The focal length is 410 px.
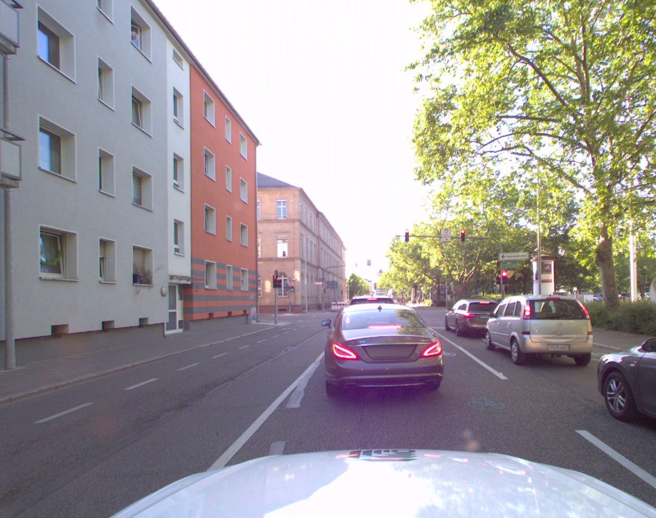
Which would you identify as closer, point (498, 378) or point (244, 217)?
point (498, 378)

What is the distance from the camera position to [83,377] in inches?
357

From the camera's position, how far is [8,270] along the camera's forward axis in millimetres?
10058

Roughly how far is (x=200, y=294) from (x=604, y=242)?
1796 cm

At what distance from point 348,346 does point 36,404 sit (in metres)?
5.19

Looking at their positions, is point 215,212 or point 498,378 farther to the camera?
point 215,212

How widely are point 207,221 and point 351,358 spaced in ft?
58.5

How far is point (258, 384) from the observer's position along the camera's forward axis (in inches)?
297

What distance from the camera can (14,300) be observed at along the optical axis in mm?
10173

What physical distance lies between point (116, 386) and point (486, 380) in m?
6.98

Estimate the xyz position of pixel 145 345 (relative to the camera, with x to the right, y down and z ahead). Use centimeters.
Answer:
(-611, 296, 1458)

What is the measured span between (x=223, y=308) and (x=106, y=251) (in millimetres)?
8973

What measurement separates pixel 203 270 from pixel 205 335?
3555 millimetres

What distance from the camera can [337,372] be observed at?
5.68m

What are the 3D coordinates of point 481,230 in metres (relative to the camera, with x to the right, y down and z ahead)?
(18.19, -3.36, 46.52)

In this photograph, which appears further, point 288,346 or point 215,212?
point 215,212

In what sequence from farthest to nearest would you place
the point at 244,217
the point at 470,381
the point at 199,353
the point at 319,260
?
the point at 319,260, the point at 244,217, the point at 199,353, the point at 470,381

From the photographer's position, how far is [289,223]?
46.1 metres

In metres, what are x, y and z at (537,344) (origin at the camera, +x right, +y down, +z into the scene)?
(4.60, 1.83, 8.30)

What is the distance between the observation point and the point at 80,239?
495 inches

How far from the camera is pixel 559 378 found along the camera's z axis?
277 inches

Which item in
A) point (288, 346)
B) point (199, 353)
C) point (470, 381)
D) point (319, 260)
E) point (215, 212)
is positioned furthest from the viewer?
point (319, 260)

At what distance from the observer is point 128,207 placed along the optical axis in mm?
14969
